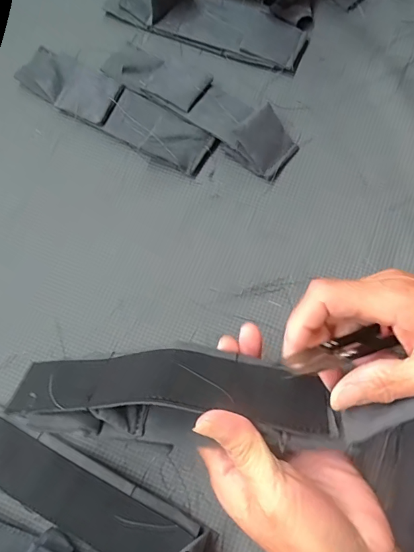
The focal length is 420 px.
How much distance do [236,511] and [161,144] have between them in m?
0.285

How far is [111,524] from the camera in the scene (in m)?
0.288

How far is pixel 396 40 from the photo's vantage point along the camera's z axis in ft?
1.325

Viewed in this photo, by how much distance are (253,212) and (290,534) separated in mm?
245

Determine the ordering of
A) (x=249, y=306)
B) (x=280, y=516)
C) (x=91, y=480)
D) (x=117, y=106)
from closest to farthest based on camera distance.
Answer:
(x=280, y=516) → (x=91, y=480) → (x=249, y=306) → (x=117, y=106)

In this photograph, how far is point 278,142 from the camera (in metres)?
0.366

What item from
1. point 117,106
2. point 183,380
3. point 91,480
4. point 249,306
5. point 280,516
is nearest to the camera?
point 280,516

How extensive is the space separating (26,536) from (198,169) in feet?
1.016

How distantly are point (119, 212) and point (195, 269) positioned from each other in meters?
0.085

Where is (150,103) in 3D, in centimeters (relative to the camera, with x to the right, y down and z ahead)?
(-5.2, -15.8, 38.2)

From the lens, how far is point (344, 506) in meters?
0.214

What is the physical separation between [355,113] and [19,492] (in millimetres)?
418

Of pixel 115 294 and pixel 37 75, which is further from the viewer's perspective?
pixel 37 75

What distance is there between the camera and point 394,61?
1.308 feet

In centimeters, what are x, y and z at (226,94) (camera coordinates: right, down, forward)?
(1.8, -16.8, 38.5)

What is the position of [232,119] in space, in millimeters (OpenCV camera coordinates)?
(23, -139, 370)

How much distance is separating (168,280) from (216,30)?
25.5 cm

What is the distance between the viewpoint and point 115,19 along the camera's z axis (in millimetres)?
429

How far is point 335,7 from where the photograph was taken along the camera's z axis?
41.6cm

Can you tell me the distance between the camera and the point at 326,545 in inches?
7.35

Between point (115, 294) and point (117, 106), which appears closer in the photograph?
point (115, 294)

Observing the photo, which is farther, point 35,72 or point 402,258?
point 35,72

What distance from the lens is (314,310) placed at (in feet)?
0.689
